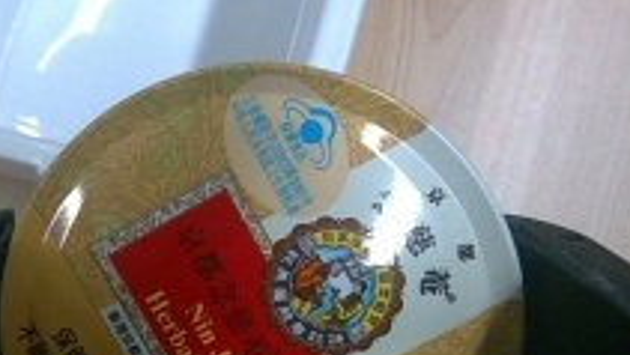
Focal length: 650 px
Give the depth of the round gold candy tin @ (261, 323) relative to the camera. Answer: 3.2 inches
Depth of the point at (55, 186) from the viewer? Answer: 3.1 inches
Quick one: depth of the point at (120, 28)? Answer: 10.2 inches
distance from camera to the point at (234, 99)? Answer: 3.2 inches
